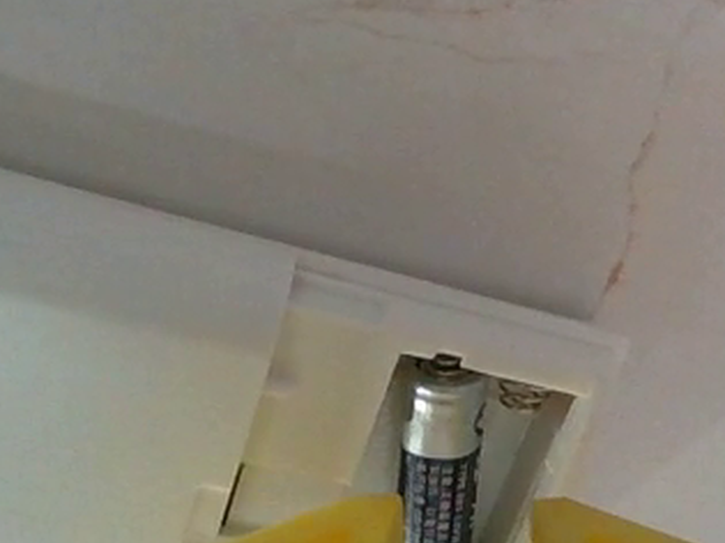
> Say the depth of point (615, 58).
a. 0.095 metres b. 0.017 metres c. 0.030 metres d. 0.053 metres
a. 0.095 metres
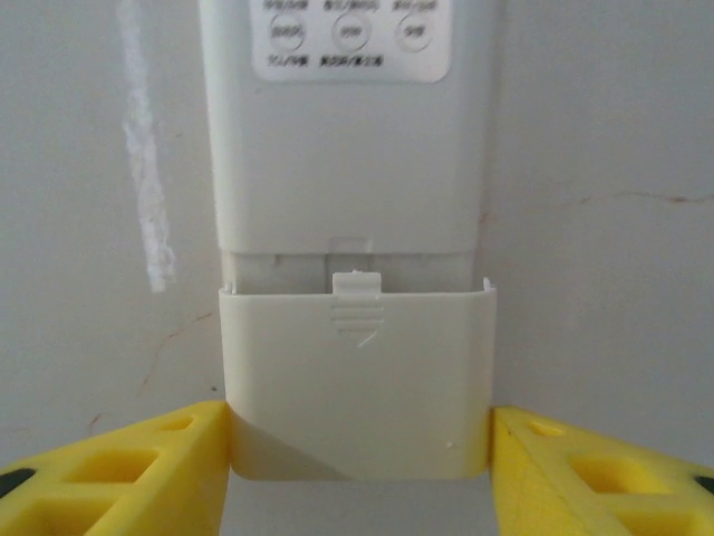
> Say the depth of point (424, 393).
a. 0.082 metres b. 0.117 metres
a. 0.082 metres
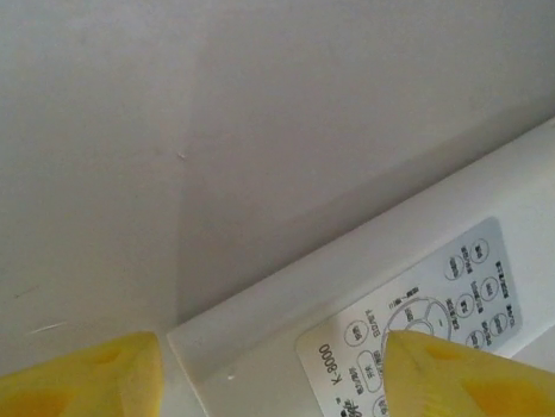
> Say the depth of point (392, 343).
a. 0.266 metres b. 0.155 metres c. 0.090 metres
c. 0.090 metres
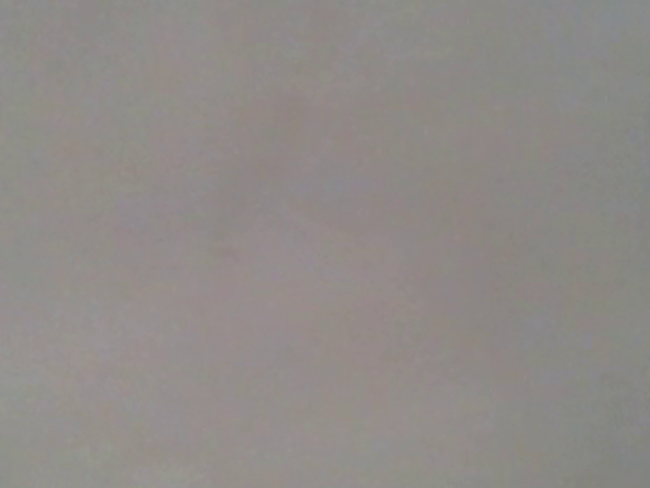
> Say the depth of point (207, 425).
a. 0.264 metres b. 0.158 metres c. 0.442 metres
a. 0.264 metres
